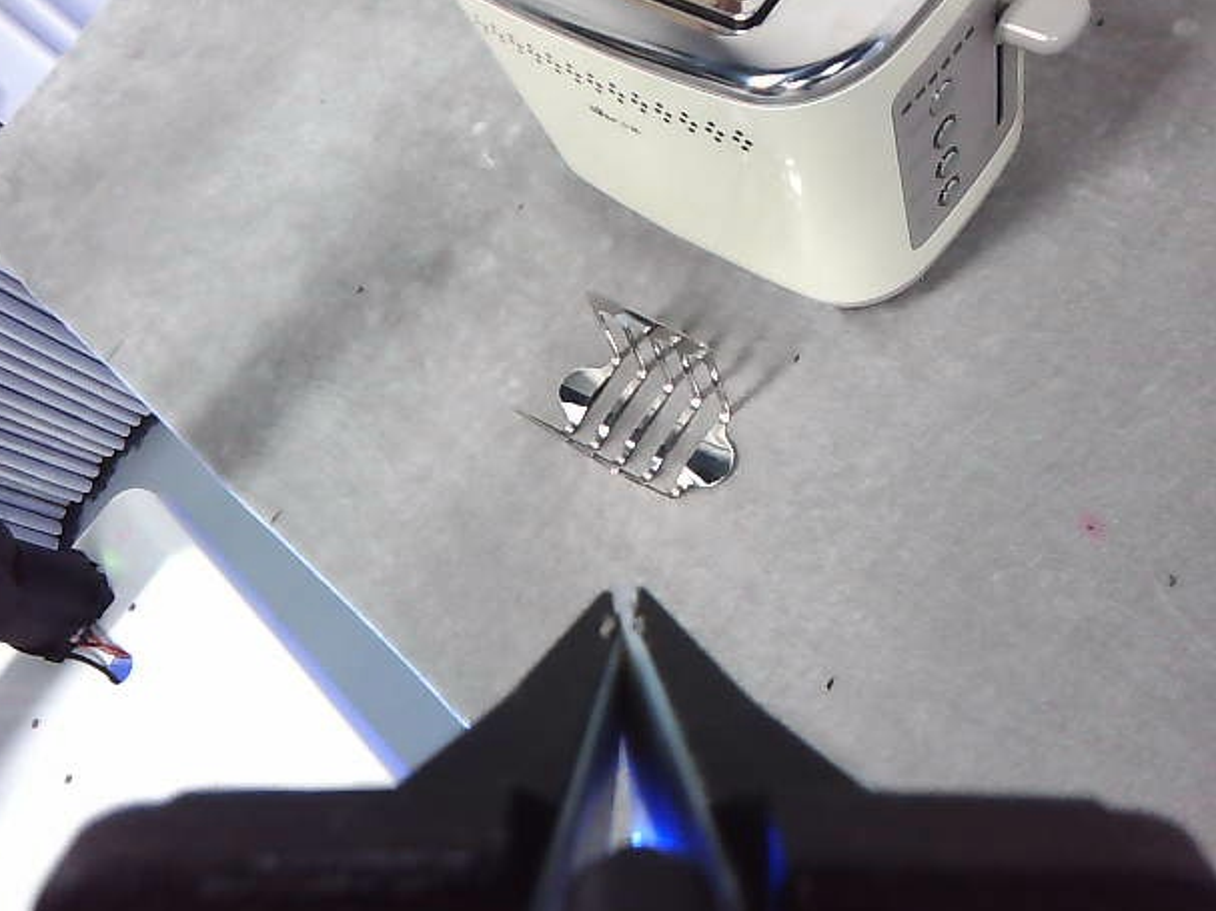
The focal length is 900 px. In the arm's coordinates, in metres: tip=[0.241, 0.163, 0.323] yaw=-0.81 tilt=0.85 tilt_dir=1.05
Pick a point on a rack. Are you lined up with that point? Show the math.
Rack: at (650, 403)
Spot straight below the gripper: (838, 801)
Gap right in the image: about -0.082 m
Gap up in the image: about 0.202 m
Image right, in the arm's axes = (cos(yaw), sin(yaw)) = (cos(-0.81), sin(-0.81)) = (0.689, -0.724)
Image up, in the arm's axes = (-sin(yaw), cos(yaw)) = (0.724, 0.689)
Move = gap right * image right + gap up * image up = -0.082 * (0.689, -0.724) + 0.202 * (0.724, 0.689) = (0.090, 0.199) m
Goal = tip + move = (0.241, 0.163) + (0.090, 0.199) = (0.331, 0.362) m
Distance to move = sqrt(0.090^2 + 0.199^2) = 0.218 m
Lined up (within 0.02 m)? 0.218 >= 0.02, so no
